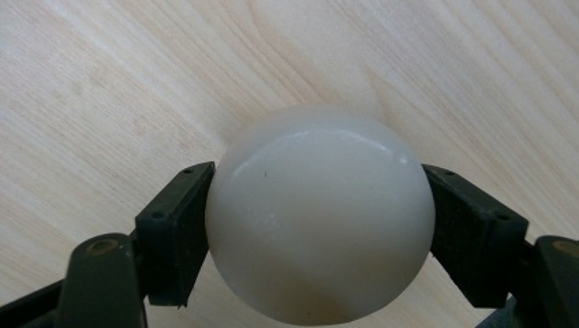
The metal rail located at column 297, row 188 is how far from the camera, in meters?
I can't spot any metal rail.
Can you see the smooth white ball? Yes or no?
yes
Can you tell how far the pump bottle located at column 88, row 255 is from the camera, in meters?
This photo doesn't show any pump bottle.
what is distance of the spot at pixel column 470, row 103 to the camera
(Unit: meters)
roughly 0.134 m
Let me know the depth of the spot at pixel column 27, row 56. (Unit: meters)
roughly 0.120 m
